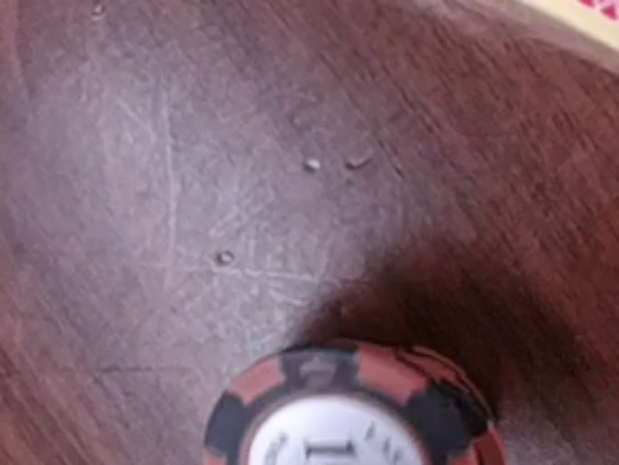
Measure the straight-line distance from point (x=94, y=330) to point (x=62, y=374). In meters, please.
0.014 meters
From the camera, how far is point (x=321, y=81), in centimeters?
12.3 centimeters
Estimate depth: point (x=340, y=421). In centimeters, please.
9.1 centimeters
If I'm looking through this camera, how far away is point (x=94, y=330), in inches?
5.5 inches
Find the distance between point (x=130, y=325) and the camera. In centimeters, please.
13.8 centimeters
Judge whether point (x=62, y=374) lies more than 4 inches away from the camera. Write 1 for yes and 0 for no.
1
